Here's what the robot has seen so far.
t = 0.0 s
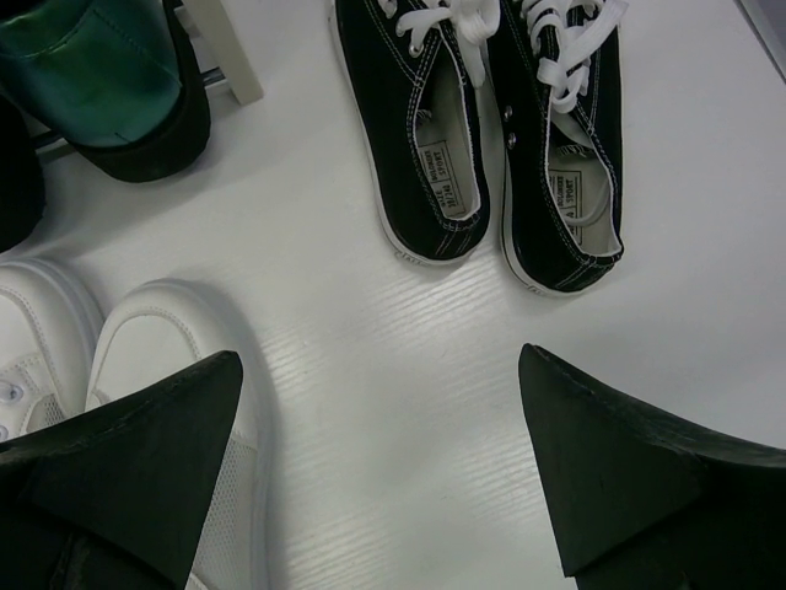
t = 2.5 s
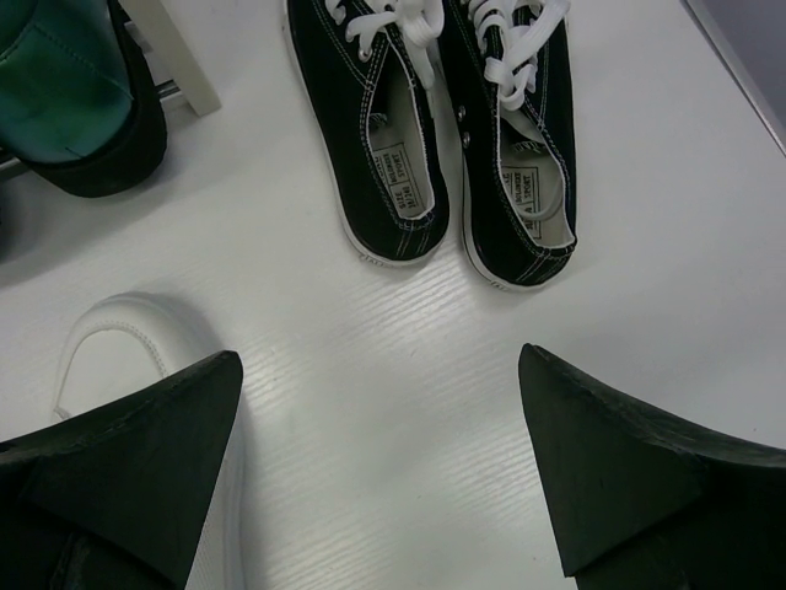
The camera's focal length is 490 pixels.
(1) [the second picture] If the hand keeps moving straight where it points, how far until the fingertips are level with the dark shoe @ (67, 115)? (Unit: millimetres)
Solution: 124
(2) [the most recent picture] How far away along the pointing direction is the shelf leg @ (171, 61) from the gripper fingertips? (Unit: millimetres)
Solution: 187
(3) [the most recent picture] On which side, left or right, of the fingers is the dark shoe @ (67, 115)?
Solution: left
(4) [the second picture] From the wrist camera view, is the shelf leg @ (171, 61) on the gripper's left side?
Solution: Yes.
